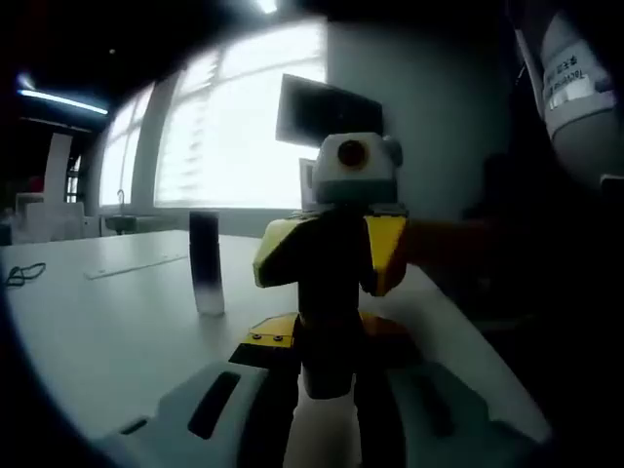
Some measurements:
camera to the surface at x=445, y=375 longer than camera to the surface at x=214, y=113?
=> nope
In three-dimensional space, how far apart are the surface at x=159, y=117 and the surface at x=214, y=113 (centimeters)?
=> 110.8
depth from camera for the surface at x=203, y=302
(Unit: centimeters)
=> 20.9
